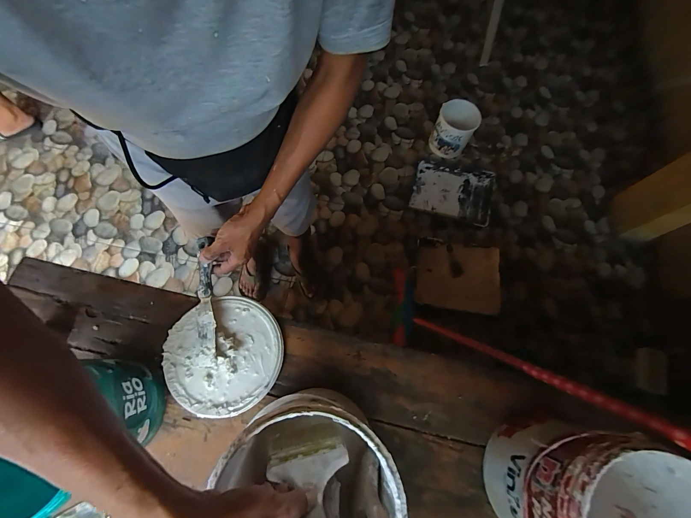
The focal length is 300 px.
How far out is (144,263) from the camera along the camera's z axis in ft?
4.275

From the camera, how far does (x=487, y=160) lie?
1511mm

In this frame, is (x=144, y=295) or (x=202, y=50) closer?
(x=202, y=50)

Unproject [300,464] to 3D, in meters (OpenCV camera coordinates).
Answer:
(-0.053, 0.240, 0.353)

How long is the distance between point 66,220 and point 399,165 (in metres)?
1.550

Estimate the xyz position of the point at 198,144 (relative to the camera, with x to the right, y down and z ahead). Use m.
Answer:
(-0.184, -0.144, 0.379)

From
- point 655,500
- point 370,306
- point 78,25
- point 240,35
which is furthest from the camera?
point 370,306

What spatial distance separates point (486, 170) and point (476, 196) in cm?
13.0

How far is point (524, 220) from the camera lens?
1487 mm

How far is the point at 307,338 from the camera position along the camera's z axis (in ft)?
1.671

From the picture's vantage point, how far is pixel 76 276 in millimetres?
517

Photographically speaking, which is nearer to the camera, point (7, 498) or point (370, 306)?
point (7, 498)

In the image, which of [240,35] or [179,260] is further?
[179,260]

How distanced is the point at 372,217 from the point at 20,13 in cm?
128.3

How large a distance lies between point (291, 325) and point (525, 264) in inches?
49.14

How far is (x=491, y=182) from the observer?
4.680 ft

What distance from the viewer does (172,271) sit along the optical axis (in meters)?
1.293

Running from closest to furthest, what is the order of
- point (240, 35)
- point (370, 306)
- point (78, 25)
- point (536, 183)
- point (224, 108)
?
point (78, 25) → point (240, 35) → point (224, 108) → point (370, 306) → point (536, 183)

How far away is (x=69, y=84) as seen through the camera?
0.712 ft

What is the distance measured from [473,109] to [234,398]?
1.525 meters

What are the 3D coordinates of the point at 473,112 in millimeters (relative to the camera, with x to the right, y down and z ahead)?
(597, -685, 1413)

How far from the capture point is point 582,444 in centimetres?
33.0

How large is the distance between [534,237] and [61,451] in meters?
1.624
